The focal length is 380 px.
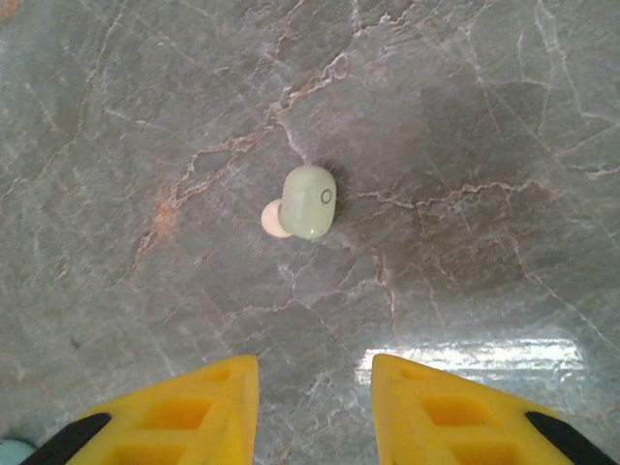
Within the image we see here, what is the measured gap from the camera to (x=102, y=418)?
0.062 metres

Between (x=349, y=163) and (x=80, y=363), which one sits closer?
(x=349, y=163)

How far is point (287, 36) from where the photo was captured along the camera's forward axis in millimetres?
108

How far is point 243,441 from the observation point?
76 mm

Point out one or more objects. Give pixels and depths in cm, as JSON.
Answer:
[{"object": "mint earbud", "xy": [310, 202], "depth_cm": 10.6}]

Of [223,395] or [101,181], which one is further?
[101,181]

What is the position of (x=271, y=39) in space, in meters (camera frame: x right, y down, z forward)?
(-0.012, -0.056, 0.110)

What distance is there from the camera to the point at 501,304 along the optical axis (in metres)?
0.107

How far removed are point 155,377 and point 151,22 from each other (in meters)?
0.145

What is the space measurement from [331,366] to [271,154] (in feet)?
0.251

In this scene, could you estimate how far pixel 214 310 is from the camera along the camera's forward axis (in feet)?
0.483

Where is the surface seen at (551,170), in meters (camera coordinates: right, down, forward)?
(0.059, -0.015, 0.094)

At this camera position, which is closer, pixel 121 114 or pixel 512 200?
pixel 512 200

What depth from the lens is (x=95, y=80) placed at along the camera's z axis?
138 millimetres

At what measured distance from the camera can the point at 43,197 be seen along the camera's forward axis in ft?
0.544

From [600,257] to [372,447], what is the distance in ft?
0.324

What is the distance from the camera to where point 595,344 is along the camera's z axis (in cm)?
10.1

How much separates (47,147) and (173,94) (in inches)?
2.79
